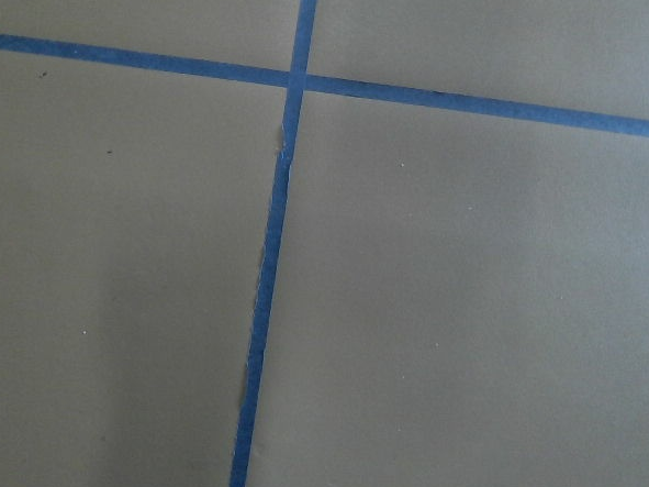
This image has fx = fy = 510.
How far is the spot at (425, 386) from me, looking through this camera in millimetres? Tell me briefly. Answer: It's about 316 millimeters away.
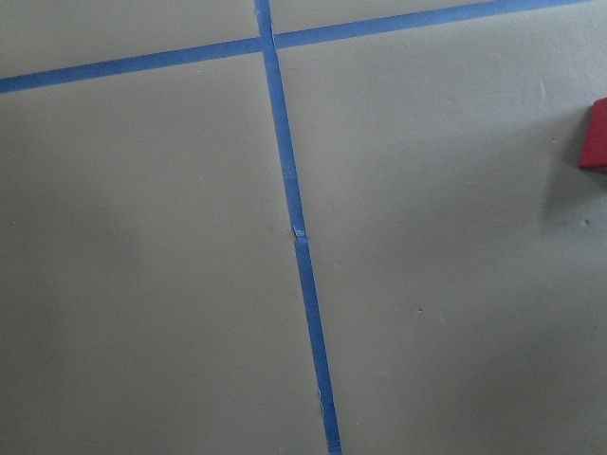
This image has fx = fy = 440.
How far is the spot at (531, 221) from me, looking through this camera in millimetres? Tell me briefly. Answer: It's about 317 millimeters away.
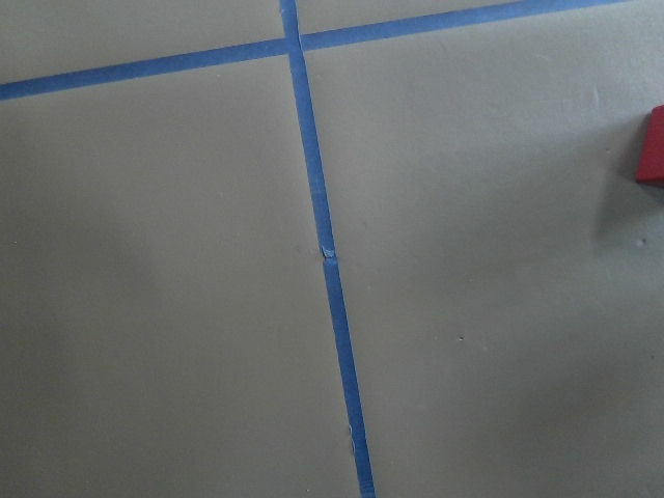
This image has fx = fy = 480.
How far is the spot at (619, 222) from me, looking through this camera in millimetres? Tell me briefly. Answer: It's about 316 millimeters away.
